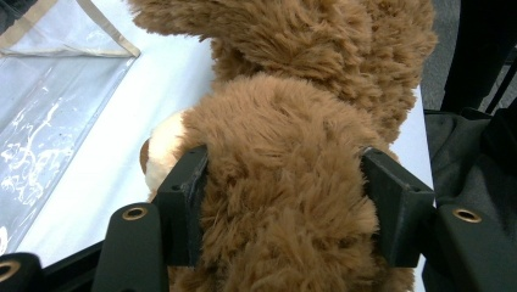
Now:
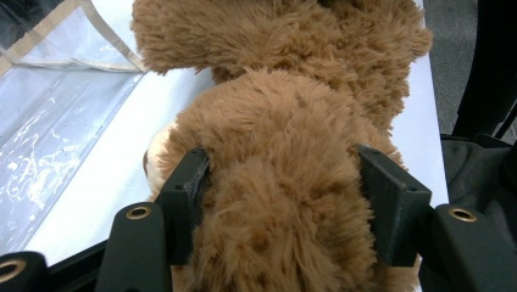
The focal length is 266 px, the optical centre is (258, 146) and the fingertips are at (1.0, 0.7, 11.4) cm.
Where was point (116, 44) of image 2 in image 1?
[106, 28]
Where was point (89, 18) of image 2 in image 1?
[79, 2]
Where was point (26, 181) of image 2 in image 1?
[24, 168]
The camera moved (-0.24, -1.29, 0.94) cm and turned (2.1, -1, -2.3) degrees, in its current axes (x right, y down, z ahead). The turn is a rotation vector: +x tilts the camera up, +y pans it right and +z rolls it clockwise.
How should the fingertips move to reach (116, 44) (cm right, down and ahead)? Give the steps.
In image 1: (106, 28)
Lens distortion: small
Corrected for the turn = (106, 28) rotated by (-2.1, 1, 2.3) degrees = (119, 35)
Parallax in y = 35 − 44 = -9 px, too small to triangulate
Estimated depth ≈ 26.5 cm
Right of the camera ≈ -14.3 cm
Down from the camera ≈ -10.3 cm
From the fingertips = (right, down, depth) − fingertips = (-14.3, -10.3, 26.5) − (1.0, 0.7, 11.4) = (-15.3, -11.0, 15.1) cm
Between the fingers? no
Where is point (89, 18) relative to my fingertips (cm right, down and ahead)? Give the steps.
In image 1: (79, 2)
Lens distortion: small
Corrected for the turn = (79, 2) rotated by (-2.1, 1, 2.3) degrees = (95, 9)
Parallax in y = 9 − 18 = -9 px, too small to triangulate
Estimated depth ≈ 22.6 cm
Right of the camera ≈ -14.6 cm
Down from the camera ≈ -11.0 cm
From the fingertips = (right, down, depth) − fingertips = (-14.6, -11.0, 22.6) − (1.0, 0.7, 11.4) = (-15.6, -11.7, 11.2) cm
Between the fingers? no
